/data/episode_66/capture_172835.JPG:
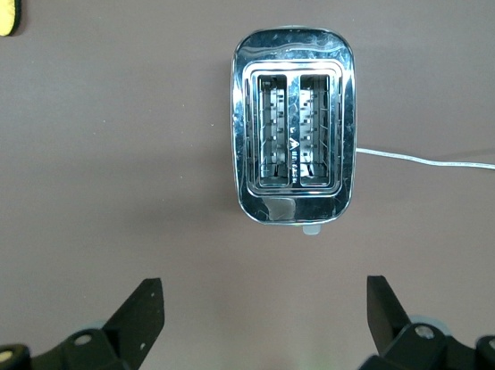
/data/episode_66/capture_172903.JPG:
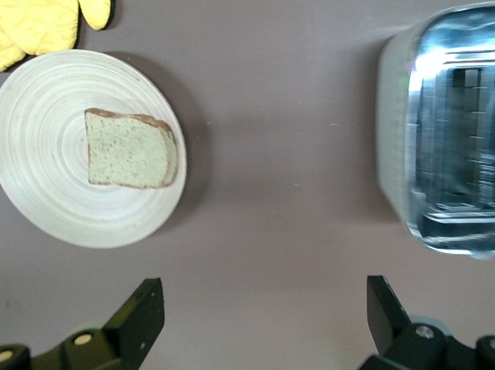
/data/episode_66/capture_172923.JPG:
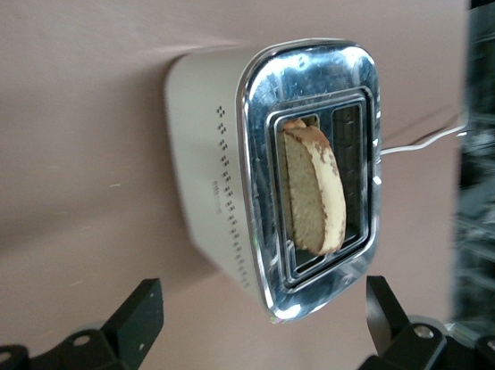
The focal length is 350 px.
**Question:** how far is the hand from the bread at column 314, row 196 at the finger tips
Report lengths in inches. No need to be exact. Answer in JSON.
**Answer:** {"answer_in": 4}

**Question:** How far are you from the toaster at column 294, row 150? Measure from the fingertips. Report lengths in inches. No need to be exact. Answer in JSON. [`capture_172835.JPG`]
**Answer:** {"answer_in": 11}

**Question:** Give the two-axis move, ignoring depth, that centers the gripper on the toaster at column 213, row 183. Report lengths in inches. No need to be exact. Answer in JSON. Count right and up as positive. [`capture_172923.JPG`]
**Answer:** {"right_in": -2, "up_in": 1}

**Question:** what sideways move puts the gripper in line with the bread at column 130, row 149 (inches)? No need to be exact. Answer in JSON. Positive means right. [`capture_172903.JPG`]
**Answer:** {"right_in": -9}

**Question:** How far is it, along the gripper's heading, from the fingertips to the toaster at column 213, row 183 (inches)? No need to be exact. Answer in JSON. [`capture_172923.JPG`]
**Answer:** {"answer_in": 6}

